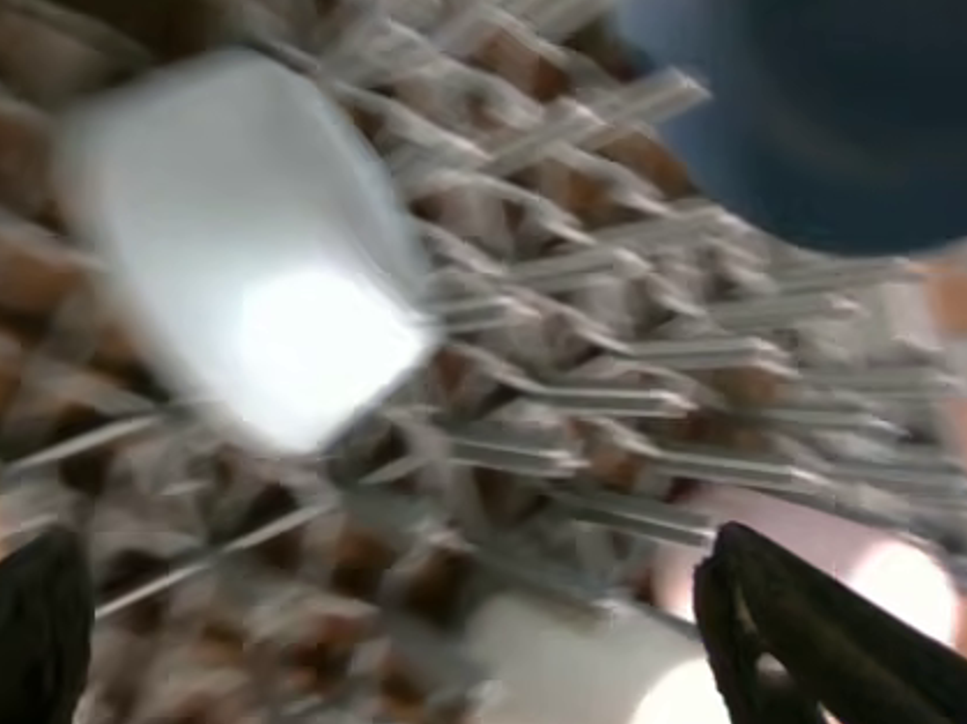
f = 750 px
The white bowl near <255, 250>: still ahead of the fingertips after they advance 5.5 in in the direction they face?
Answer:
no
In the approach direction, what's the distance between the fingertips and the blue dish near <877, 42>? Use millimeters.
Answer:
190
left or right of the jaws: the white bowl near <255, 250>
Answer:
left
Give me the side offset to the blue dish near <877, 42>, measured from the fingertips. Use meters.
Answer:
0.16 to the right
